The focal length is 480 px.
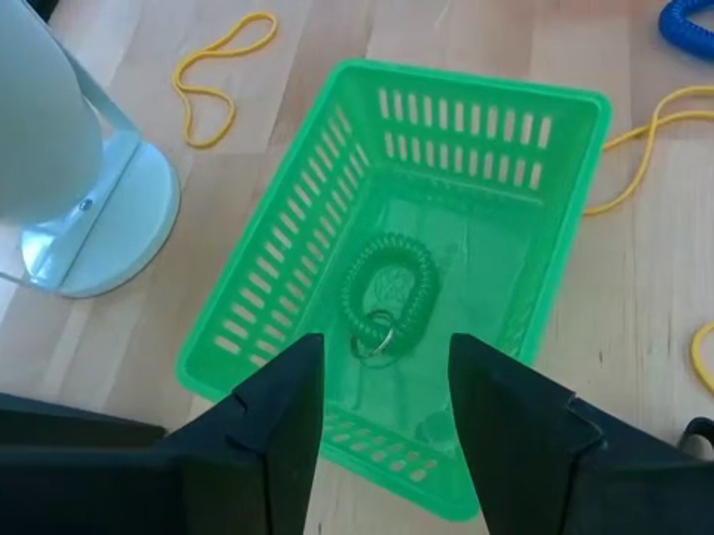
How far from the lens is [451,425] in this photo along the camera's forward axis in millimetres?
194

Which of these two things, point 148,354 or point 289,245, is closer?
point 289,245

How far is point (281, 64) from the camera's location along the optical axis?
0.999 feet

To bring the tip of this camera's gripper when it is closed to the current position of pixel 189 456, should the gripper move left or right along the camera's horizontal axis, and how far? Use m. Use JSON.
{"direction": "left", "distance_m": 0.019}

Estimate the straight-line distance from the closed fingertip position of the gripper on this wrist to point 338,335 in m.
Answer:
0.11

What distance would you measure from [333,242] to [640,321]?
134mm

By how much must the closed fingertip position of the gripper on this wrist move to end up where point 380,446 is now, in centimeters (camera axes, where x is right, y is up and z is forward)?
(0.2, -4.4, 6.2)

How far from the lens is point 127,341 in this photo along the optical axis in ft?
0.81

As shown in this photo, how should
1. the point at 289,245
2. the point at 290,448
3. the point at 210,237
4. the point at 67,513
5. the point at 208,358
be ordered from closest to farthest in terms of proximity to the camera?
the point at 67,513 → the point at 290,448 → the point at 208,358 → the point at 289,245 → the point at 210,237

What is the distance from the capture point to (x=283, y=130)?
0.924 feet

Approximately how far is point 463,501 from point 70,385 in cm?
21.1

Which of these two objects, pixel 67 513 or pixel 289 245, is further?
pixel 289 245

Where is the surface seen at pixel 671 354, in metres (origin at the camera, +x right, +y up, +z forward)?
(0.121, -0.033, 0.187)

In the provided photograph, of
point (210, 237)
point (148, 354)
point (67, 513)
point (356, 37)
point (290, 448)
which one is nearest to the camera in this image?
point (67, 513)

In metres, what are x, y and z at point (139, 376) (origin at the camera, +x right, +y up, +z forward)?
(-0.110, -0.055, 0.237)

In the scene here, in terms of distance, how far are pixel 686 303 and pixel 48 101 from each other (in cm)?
26.6

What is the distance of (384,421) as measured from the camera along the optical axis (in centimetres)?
20.0

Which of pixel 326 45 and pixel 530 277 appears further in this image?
pixel 326 45

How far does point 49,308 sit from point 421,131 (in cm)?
22.8

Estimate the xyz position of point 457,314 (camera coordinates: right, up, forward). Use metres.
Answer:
(0.044, -0.021, 0.212)

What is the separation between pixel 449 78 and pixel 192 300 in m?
0.16

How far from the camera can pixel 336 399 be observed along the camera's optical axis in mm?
208

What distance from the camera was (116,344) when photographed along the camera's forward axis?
248mm

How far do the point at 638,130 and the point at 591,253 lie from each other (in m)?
0.07

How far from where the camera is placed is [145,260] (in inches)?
10.28

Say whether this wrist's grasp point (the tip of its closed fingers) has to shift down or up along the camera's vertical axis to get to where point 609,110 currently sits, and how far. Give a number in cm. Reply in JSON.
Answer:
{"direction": "up", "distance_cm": 7.5}

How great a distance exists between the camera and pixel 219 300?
0.18 metres
